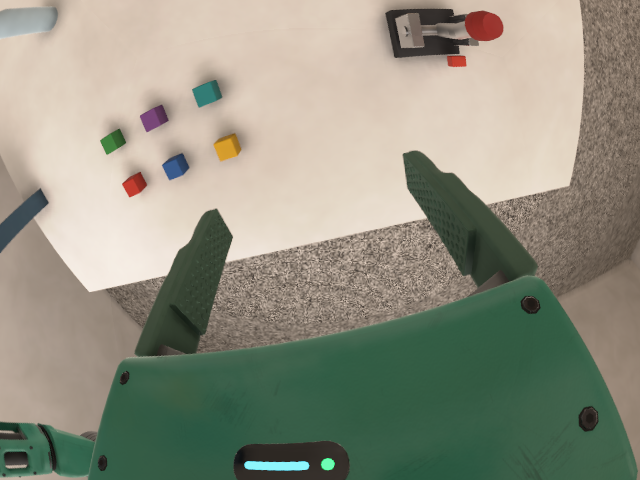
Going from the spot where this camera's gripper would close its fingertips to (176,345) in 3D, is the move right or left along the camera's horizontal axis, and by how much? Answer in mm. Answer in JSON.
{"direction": "left", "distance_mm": 49}

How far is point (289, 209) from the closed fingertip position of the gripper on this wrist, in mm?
388

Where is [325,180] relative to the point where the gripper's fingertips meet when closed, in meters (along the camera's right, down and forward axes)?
(0.015, -0.087, 0.349)

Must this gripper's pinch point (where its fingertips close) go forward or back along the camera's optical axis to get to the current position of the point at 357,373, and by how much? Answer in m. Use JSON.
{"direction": "back", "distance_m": 0.103}

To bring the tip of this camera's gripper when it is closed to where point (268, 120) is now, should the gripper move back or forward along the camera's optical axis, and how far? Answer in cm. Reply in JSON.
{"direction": "forward", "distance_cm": 27.3}

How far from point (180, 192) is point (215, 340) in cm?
208.4

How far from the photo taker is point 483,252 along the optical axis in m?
0.074

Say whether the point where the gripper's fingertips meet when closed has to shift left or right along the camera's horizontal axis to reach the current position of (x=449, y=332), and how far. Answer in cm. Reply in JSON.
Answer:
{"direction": "right", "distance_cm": 2.7}

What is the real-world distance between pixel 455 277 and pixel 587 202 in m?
1.433

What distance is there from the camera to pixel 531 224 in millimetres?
1580

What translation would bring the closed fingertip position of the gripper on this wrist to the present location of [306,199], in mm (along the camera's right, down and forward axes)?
(-21, -55, 371)

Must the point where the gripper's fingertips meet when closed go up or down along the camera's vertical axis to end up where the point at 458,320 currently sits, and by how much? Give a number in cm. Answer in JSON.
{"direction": "down", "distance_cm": 3.8}

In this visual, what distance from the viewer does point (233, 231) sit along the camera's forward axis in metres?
0.551

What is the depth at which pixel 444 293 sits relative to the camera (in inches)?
76.87

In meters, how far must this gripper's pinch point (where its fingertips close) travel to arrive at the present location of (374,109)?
0.348

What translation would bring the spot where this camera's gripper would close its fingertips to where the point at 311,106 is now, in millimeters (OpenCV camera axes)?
(-9, -196, 263)

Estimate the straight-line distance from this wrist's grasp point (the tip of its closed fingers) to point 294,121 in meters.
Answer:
0.330

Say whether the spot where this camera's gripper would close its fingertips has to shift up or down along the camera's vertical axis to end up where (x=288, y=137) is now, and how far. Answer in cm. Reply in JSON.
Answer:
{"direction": "up", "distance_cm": 15.2}

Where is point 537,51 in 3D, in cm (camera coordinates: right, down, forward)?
(43.3, -37.6, 31.8)

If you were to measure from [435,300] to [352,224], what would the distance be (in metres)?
1.755
